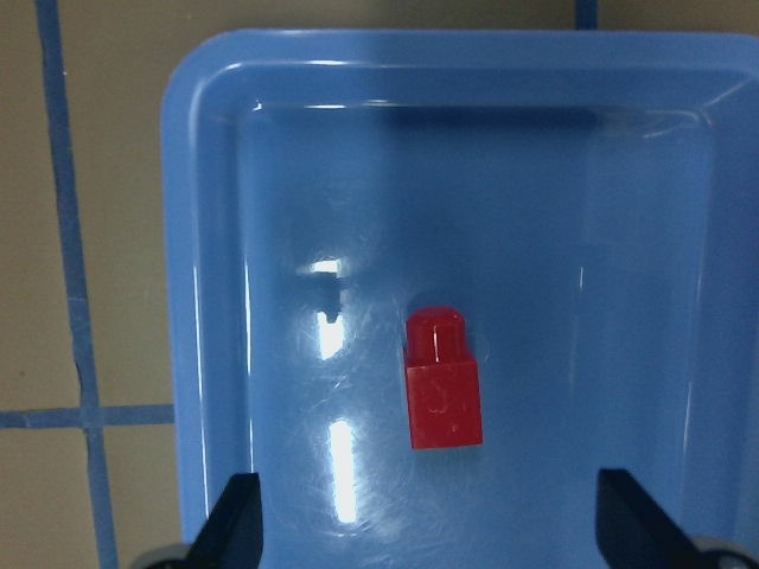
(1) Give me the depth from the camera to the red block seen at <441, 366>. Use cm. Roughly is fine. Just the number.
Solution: 23
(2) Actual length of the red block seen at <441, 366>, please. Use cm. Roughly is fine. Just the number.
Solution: 6
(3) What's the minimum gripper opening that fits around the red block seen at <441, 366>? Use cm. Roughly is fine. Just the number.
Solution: 3
